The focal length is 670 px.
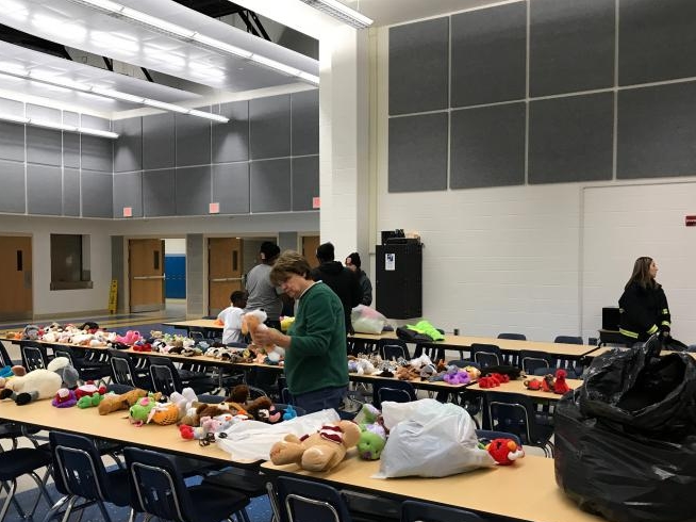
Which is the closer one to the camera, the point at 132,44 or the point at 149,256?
the point at 132,44

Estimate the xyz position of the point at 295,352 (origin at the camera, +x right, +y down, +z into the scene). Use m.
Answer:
(-0.30, 0.52, 3.82)

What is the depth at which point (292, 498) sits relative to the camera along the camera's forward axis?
8.70ft

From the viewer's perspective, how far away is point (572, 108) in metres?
8.77

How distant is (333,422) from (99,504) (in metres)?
1.38

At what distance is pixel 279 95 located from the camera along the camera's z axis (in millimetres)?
13456

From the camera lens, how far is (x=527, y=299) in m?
9.12

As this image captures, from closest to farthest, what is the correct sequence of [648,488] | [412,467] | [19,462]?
[648,488] < [412,467] < [19,462]

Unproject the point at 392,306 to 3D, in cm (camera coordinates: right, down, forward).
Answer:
(66, 67, 989)

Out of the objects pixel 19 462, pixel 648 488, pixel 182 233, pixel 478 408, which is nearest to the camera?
pixel 648 488

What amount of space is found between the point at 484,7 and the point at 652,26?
230 cm

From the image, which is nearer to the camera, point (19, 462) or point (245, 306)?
point (19, 462)

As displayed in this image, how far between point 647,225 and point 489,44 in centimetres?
334

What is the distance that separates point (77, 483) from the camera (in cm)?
338

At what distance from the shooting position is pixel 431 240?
999 cm

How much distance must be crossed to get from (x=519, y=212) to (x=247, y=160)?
21.9 ft

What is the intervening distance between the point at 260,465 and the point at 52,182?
14148 millimetres

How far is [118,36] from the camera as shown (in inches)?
378

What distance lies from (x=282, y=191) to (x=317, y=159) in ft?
3.33

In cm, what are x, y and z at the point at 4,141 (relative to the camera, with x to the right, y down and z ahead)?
(-724, -252, 1452)

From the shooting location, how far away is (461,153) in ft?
31.8

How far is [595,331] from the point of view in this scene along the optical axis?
8671 mm
